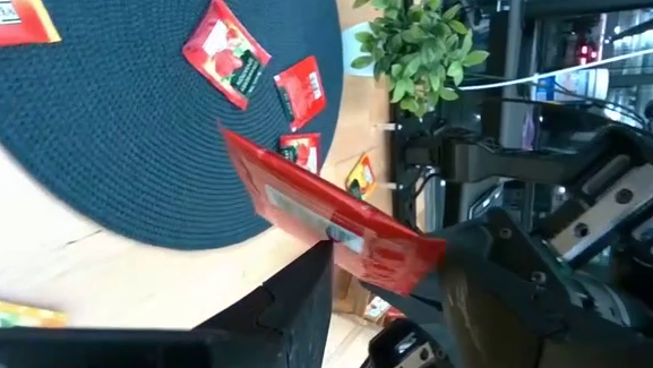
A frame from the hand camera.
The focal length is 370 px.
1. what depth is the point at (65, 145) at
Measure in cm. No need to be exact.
The depth is 24 cm.
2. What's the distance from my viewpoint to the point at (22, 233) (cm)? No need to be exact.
Somewhere near 23 cm.
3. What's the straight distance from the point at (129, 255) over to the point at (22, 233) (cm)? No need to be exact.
I'd say 7 cm.
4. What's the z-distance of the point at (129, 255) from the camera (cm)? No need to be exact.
Around 28 cm.
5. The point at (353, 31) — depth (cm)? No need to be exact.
Maybe 51 cm.
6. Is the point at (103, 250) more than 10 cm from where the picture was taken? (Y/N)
Y
